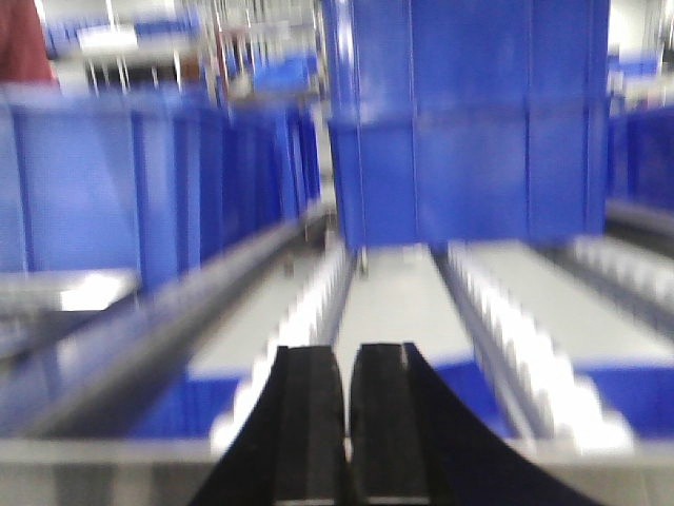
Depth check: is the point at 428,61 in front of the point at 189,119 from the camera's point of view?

No.

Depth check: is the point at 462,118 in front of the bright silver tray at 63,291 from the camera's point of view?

No.

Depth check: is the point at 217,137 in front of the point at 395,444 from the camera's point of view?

No.

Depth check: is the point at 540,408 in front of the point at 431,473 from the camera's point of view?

No.

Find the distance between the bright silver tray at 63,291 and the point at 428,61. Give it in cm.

45.3 cm.

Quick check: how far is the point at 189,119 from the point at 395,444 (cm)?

44.3 cm.

